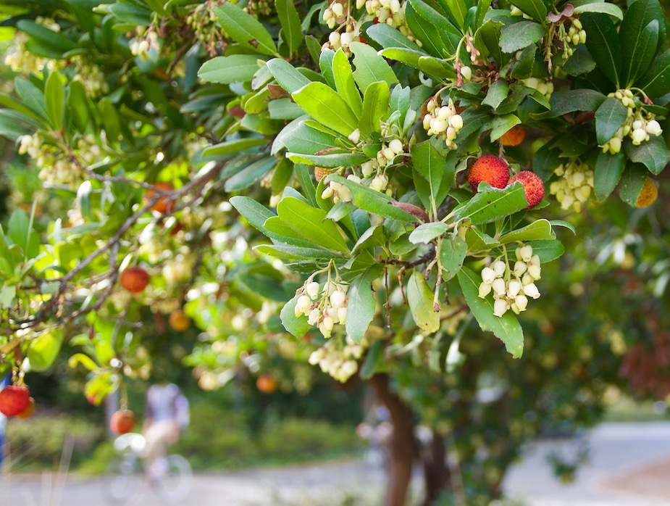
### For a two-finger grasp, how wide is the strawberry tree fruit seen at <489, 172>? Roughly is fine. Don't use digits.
Two centimetres

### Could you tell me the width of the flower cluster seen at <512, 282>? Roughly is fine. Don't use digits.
Three centimetres

